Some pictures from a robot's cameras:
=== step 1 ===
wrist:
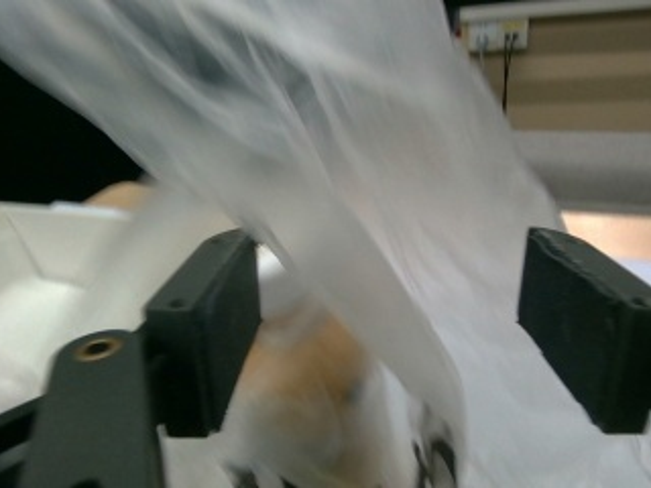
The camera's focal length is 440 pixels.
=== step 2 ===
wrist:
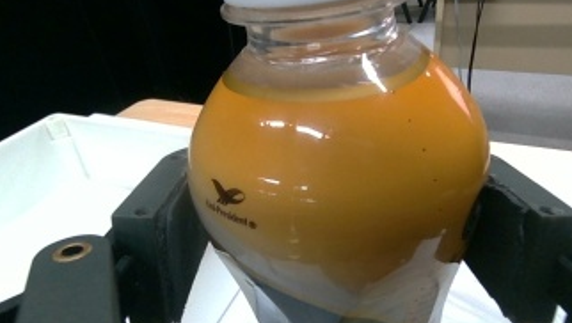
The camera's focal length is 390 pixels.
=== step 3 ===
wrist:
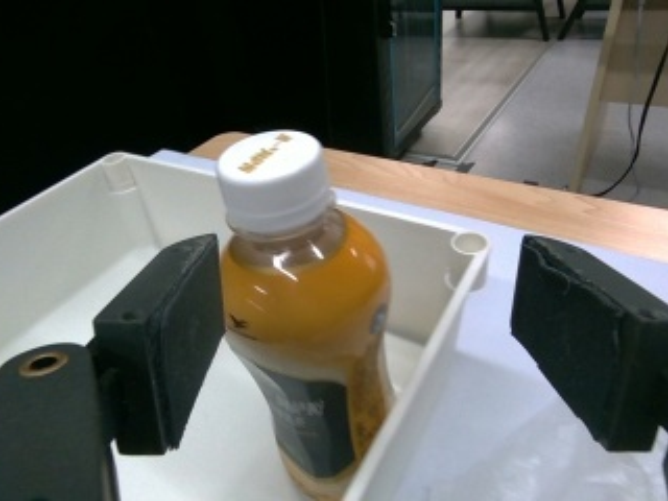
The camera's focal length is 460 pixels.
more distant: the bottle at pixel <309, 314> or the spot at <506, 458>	spot at <506, 458>
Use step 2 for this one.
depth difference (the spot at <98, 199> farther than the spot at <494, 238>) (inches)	14
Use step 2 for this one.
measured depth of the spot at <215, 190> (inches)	3
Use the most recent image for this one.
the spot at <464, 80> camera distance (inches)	98
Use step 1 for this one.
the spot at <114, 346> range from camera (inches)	3
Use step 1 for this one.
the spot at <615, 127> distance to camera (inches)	51
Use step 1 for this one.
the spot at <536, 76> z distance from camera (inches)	51
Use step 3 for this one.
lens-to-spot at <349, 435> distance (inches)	7
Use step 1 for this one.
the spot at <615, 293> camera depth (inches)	3
